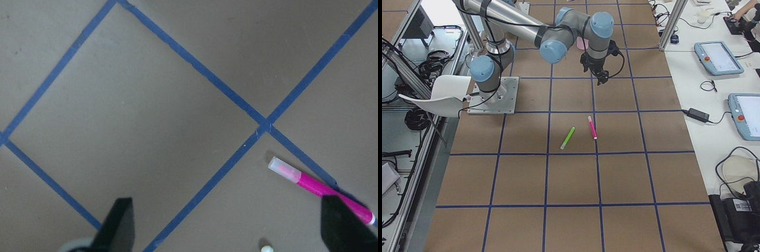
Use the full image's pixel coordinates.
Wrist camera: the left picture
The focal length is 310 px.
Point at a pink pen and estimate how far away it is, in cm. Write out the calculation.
Location: (320, 189)
Opposite edges: (271, 161), (374, 220)
Apparent size = √((374 − 271)² + (220 − 161)²) = 119 px
Physical size ≈ 13.8 cm
Depth = focal length × physical size / apparent size = 310 × 13.8 / 119 = 35.9 cm
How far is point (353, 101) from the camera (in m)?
0.357
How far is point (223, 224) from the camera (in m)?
0.384
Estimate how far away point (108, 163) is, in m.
0.394
